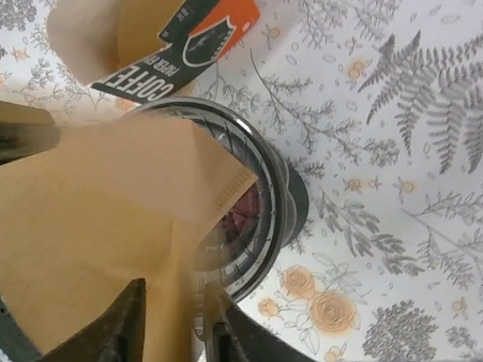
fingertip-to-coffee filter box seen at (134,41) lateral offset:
1.3 inches left
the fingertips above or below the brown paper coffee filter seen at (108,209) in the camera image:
below
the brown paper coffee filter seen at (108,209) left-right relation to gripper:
left
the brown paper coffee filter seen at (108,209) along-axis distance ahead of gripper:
1.3 inches
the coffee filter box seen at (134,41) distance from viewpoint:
13.8 inches
